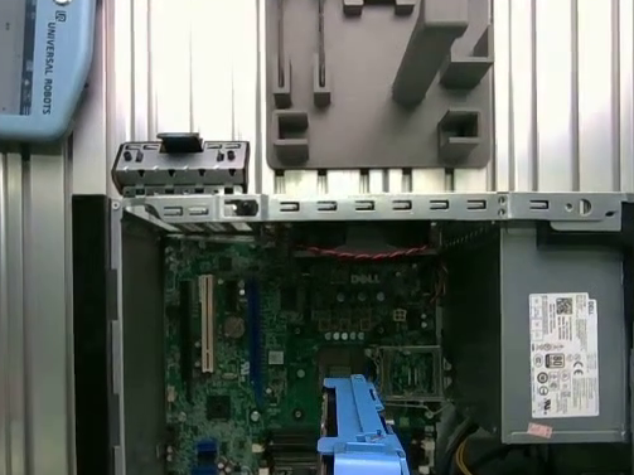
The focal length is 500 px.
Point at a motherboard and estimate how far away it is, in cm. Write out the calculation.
Position in the image: (265, 319)
Endpoints: (166, 372), (446, 367)
Apparent size = sqrt((446 - 166)**2 + (372 - 367)**2) = 280 px
Real size ~ 24.7 cm
Depth = focal length * real size / apparent size = 500 * 24.7 / 280 = 44.1 cm
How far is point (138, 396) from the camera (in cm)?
34.5
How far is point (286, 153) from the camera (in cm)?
43.6
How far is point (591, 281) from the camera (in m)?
0.308
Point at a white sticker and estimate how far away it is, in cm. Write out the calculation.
Position in the image: (565, 363)
Endpoints: (563, 293), (565, 417)
Apparent size = sqrt((565 - 563)**2 + (417 - 293)**2) = 124 px
Real size ~ 7.7 cm
Depth = focal length * real size / apparent size = 500 * 7.7 / 124 = 31.0 cm
